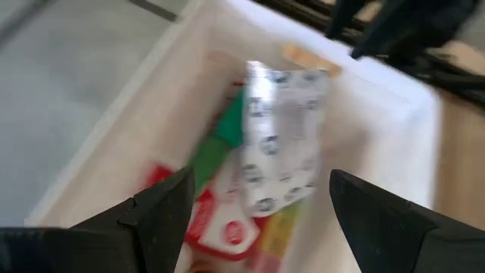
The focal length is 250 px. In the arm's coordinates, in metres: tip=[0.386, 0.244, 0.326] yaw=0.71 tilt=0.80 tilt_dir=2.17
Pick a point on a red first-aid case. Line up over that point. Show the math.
Red first-aid case: at (220, 228)
Going straight down, the gripper lands at: (233, 229)
Gap right in the picture ~ -0.016 m
Gap up in the picture ~ 0.001 m
Picture right, in the arm's axes = (cos(yaw), sin(yaw)) = (cos(0.71), sin(0.71)) = (0.758, 0.652)
Picture up, in the arm's axes = (-sin(yaw), cos(yaw)) = (-0.652, 0.758)
Move = gap right * picture right + gap up * picture up = -0.016 * (0.758, 0.652) + 0.001 * (-0.652, 0.758) = (-0.013, -0.010) m
New position = tip + move = (0.386, 0.244) + (-0.013, -0.010) = (0.373, 0.234) m
Distance to move = sqrt((-0.013)**2 + (-0.010)**2) = 0.016 m
Already lined up (within 0.02 m)? 0.016 < 0.02, so yes
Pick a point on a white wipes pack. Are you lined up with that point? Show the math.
White wipes pack: at (284, 136)
Going straight down, the gripper lands at: (233, 229)
Gap right in the picture ~ 0.055 m
Gap up in the picture ~ 0.099 m
Picture right, in the arm's axes = (cos(yaw), sin(yaw)) = (cos(0.71), sin(0.71)) = (0.758, 0.652)
Picture up, in the arm's axes = (-sin(yaw), cos(yaw)) = (-0.652, 0.758)
Move = gap right * picture right + gap up * picture up = 0.055 * (0.758, 0.652) + 0.099 * (-0.652, 0.758) = (-0.023, 0.111) m
New position = tip + move = (0.386, 0.244) + (-0.023, 0.111) = (0.363, 0.355) m
Distance to move = sqrt((-0.023)**2 + 0.111**2) = 0.113 m
Lined up (within 0.02 m)? 0.113 >= 0.02, so no
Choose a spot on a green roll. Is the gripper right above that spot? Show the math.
Green roll: at (216, 144)
Going straight down, the gripper lands at: (233, 229)
Gap right in the picture ~ -0.027 m
Gap up in the picture ~ 0.104 m
Picture right, in the arm's axes = (cos(yaw), sin(yaw)) = (cos(0.71), sin(0.71)) = (0.758, 0.652)
Picture up, in the arm's axes = (-sin(yaw), cos(yaw)) = (-0.652, 0.758)
Move = gap right * picture right + gap up * picture up = -0.027 * (0.758, 0.652) + 0.104 * (-0.652, 0.758) = (-0.088, 0.061) m
New position = tip + move = (0.386, 0.244) + (-0.088, 0.061) = (0.298, 0.305) m
Distance to move = sqrt((-0.088)**2 + 0.061**2) = 0.107 m
Lined up (within 0.02 m)? 0.107 >= 0.02, so no
